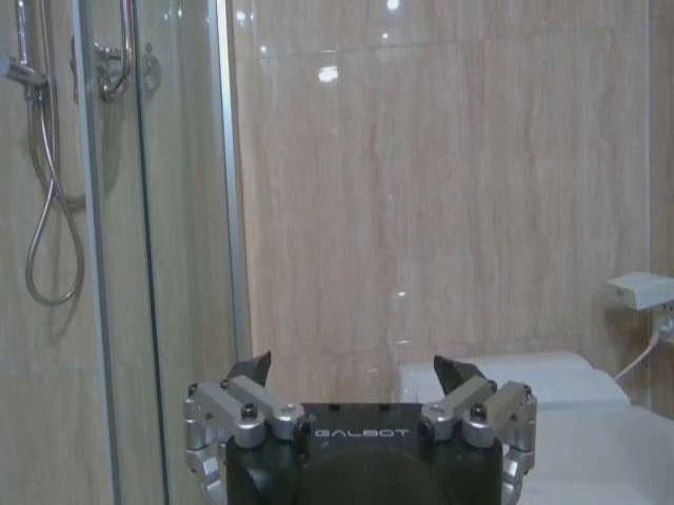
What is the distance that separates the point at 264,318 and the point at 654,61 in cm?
110.4

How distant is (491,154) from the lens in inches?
34.20

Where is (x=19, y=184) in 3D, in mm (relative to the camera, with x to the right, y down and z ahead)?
(-840, -144, 898)

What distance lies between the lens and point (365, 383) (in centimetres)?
91.9

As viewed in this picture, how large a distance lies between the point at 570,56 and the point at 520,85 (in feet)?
0.439

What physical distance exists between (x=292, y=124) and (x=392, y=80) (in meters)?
0.267

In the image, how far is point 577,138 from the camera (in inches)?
34.00

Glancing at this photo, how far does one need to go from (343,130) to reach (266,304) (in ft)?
1.281

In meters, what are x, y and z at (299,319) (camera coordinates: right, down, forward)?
(-0.106, 0.121, 0.898)

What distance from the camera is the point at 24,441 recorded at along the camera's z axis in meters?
0.931

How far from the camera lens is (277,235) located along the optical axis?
0.887 m

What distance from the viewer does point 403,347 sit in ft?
2.979

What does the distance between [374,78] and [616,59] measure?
0.608m

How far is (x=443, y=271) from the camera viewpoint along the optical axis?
34.88 inches

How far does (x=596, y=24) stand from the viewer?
848mm

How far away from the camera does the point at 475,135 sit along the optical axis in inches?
34.14

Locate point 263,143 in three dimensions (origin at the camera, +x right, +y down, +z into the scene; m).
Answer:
(-0.195, -0.220, 0.877)

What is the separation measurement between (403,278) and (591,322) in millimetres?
517
